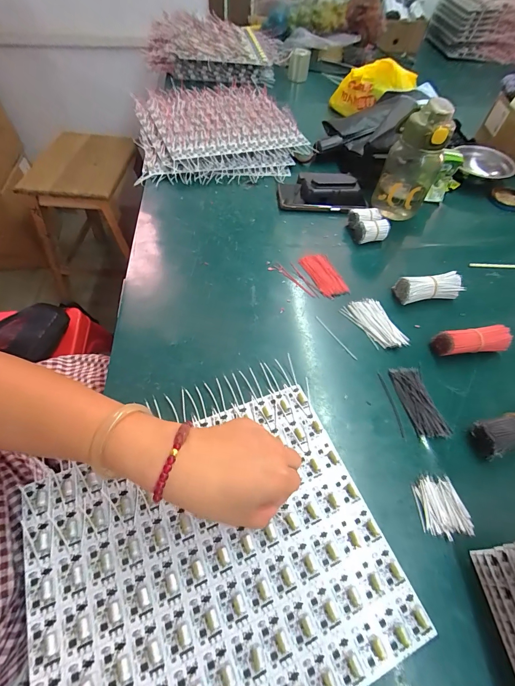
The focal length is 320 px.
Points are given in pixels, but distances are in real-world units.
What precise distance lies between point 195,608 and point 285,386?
0.217m

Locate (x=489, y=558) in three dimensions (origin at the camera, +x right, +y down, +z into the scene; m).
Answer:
(0.204, 0.190, 0.279)

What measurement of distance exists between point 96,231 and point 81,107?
20.89 inches

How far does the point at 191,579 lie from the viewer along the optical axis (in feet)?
0.871

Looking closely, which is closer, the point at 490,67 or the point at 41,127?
the point at 490,67

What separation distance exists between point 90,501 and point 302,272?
1.275ft

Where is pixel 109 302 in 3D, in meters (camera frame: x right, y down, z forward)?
(-0.600, -0.164, 1.289)

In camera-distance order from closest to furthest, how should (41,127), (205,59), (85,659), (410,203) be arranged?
(85,659) < (410,203) < (205,59) < (41,127)

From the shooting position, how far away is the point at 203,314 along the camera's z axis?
42.4 cm

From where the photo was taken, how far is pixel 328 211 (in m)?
0.576

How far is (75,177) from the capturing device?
1135 mm

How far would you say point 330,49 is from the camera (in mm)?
914

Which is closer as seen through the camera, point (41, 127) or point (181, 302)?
point (181, 302)

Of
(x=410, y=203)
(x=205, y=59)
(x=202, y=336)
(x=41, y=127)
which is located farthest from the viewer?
(x=41, y=127)

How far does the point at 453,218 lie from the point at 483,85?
2.531 ft

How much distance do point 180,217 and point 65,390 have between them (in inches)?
14.29

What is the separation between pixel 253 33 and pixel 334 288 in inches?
37.79

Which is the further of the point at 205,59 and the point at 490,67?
the point at 490,67

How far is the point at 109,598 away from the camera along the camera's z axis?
254 millimetres

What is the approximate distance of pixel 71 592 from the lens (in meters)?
0.254

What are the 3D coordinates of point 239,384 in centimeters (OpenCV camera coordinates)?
(-2.1, 4.9, 37.0)

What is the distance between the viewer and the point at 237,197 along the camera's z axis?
0.595 metres

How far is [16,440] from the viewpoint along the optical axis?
0.870 ft
